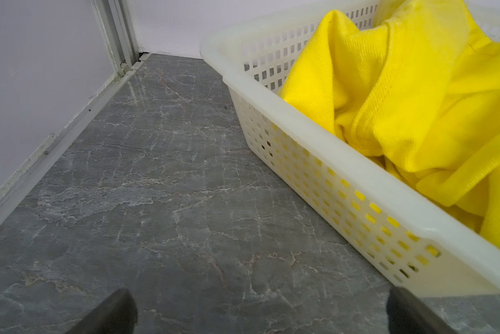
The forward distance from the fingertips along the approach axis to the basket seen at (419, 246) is 4cm.
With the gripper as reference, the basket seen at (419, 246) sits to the right.
